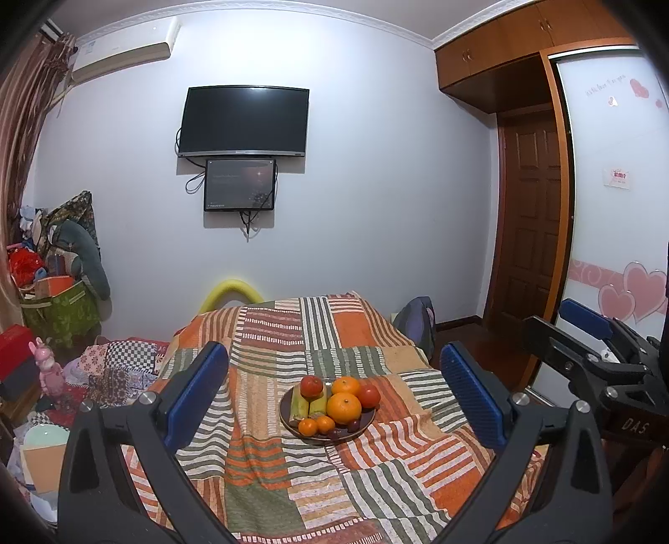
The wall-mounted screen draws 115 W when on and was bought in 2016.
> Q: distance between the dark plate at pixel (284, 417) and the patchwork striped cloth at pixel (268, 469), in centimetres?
~12.4 cm
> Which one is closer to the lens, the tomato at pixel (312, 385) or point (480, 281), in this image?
the tomato at pixel (312, 385)
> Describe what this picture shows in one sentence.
A plate of fruit sits on a striped patchwork cloth in a room with a wall-mounted screen, with a gripper's blue-padded jaws in the foreground.
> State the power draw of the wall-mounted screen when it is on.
115 W
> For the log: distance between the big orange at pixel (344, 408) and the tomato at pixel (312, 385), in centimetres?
~7.9 cm
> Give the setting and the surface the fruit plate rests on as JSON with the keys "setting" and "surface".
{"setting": "indoor room", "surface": "patchwork striped cloth"}
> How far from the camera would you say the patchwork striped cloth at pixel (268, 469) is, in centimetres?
~31.5 cm
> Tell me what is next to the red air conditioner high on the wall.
The air conditioner is white, not red, and there's a curtain next to it.
